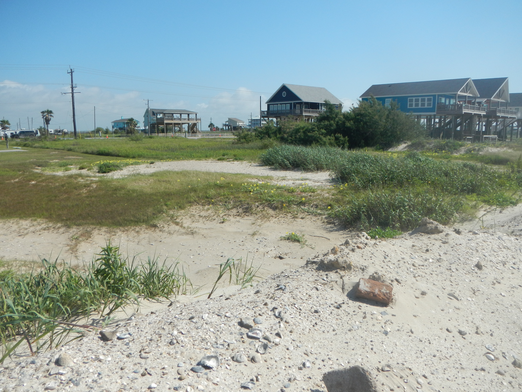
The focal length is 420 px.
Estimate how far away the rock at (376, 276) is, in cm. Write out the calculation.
Edges: (369, 276), (385, 281)
Physical span ≈ 10.6 cm
Apparent span = sqrt((385 - 369)^2 + (281 - 276)^2) = 17 px
Distance from the camera = focal length * physical span / apparent span = 420 * 10.6 / 17 = 261.9 cm
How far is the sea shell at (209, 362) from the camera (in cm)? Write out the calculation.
Edges: (198, 362), (219, 363)
Physical span ≈ 9.0 cm
Apparent span = sqrt((219 - 198)^2 + (363 - 362)^2) = 21 px
Distance from the camera = focal length * physical span / apparent span = 420 * 9.0 / 21 = 180.0 cm
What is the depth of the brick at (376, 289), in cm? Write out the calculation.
Edges: (356, 287), (392, 296)
Physical span ≈ 22.8 cm
Apparent span = sqrt((392 - 356)^2 + (296 - 287)^2) = 37 px
Distance from the camera = focal length * physical span / apparent span = 420 * 22.8 / 37 = 258.8 cm
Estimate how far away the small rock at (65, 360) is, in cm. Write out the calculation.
Edges: (55, 361), (73, 361)
Physical span ≈ 8.6 cm
Apparent span = 73 - 55 = 18 px
Distance from the camera = focal length * physical span / apparent span = 420 * 8.6 / 18 = 200.7 cm
